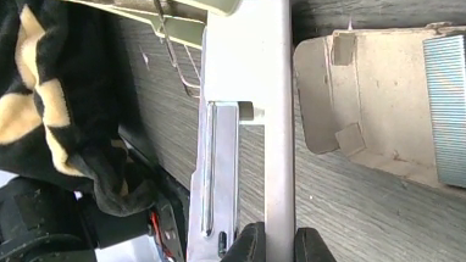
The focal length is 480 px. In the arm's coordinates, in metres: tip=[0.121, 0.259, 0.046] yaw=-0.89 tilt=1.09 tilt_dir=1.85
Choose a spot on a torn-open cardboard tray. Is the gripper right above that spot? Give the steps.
Torn-open cardboard tray: at (361, 77)
Where the gripper would land: (374, 204)
Offset right in the picture: about -0.009 m
Offset up in the picture: about 0.043 m
Picture right, in the arm's axes = (cos(yaw), sin(yaw)) = (cos(-0.89), sin(-0.89)) = (0.629, -0.777)
Picture up, in the arm's axes = (-sin(yaw), cos(yaw)) = (0.777, 0.629)
Move = offset right * picture right + offset up * picture up = -0.009 * (0.629, -0.777) + 0.043 * (0.777, 0.629) = (0.028, 0.034) m
Goal = tip + move = (0.121, 0.259) + (0.028, 0.034) = (0.149, 0.293) m
Distance to move = sqrt(0.028^2 + 0.034^2) = 0.044 m
Lined up (within 0.02 m)? 0.044 >= 0.02, so no
